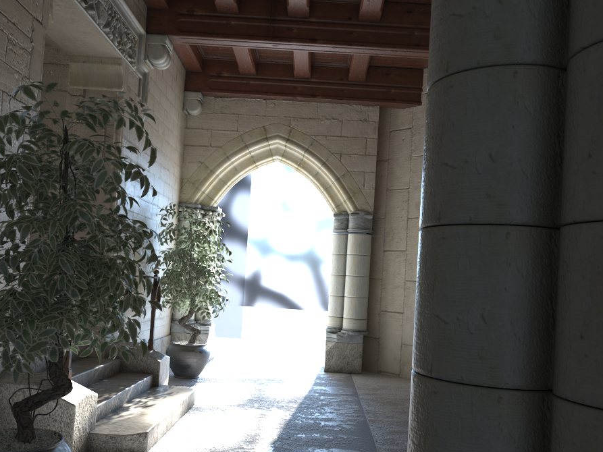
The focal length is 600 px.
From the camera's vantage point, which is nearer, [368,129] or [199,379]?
[199,379]

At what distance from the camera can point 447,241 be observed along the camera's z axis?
2.92 ft

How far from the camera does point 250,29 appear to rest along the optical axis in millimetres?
5094

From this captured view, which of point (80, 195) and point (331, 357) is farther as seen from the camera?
point (331, 357)

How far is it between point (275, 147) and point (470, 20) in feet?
19.4

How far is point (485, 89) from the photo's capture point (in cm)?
88

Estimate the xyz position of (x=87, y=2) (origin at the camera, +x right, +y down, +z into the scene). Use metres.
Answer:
(-1.32, -1.37, 3.80)

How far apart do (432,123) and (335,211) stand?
5.80m

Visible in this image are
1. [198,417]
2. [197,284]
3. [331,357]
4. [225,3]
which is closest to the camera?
[198,417]

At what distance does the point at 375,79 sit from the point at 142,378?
4.02 metres

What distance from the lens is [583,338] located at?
0.74 meters

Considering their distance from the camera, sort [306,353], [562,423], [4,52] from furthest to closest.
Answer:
[306,353] > [4,52] > [562,423]

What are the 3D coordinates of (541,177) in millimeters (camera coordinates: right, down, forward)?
(342, -68, 848)

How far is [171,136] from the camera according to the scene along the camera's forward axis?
20.0ft

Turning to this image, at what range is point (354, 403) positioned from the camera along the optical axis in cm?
475

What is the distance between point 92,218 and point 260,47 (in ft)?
11.4

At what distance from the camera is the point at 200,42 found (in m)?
5.20

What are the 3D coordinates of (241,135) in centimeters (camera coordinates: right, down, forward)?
(-66, -99, 666)

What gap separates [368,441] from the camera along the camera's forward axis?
3.60 m

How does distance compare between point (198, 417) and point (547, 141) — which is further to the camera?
point (198, 417)

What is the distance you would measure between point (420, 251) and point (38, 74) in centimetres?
292

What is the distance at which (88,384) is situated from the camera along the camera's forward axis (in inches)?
150

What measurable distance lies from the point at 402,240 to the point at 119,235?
4.55 meters
